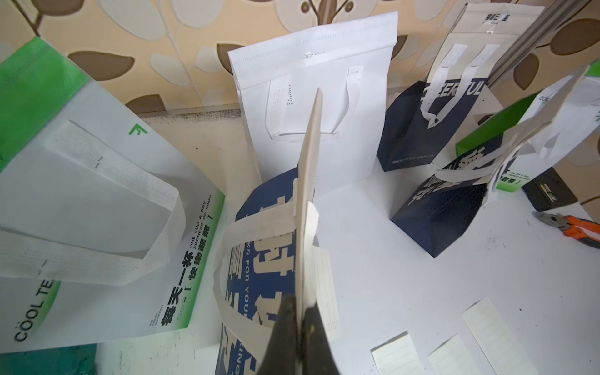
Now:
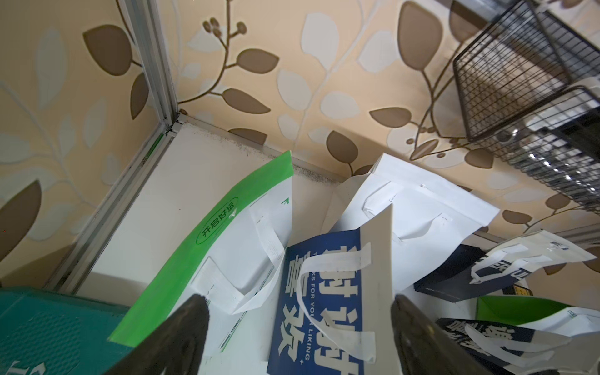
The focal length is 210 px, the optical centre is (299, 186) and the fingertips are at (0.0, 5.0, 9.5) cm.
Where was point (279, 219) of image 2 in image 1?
[152, 159]
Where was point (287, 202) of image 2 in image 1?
[142, 130]
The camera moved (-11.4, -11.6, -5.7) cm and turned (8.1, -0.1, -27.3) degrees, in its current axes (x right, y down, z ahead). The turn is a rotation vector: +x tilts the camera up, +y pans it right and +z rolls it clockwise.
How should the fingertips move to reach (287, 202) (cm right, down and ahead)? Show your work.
In image 1: (142, 130)
Lens distortion: small
Without the rotation = (142, 130) rotated by (-8.1, 0.1, 27.3) degrees = (184, 98)
Shift in y = 98 − 202 = -104 px
Pixels from centre = 98 − 186 = -88 px
Depth = (focal length × move down − pixels from centre × move ahead) ÷ shift = (210 × (-11.6) − (-88) × (-5.7)) ÷ (-104) = (-2436 − 501.6) ÷ (-104) = -2937.6 ÷ (-104) = 28.2 cm
Right of the camera ≈ -1.6 cm
Down from the camera ≈ 1.9 cm
Offset = (right, down, depth) − fingertips = (-1.6, 1.9, 28.2) − (0.0, 5.0, 9.5) = (-1.6, -3.1, 18.7) cm
Between the fingers? no
